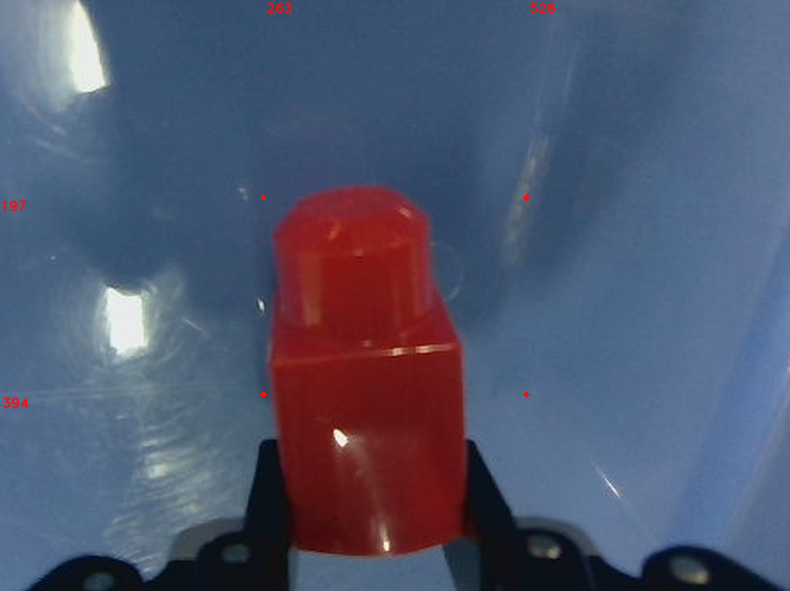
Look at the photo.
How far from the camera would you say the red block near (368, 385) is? 12.7 cm.
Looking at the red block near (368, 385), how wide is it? 3.3 cm.
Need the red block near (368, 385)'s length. 6.7 cm.
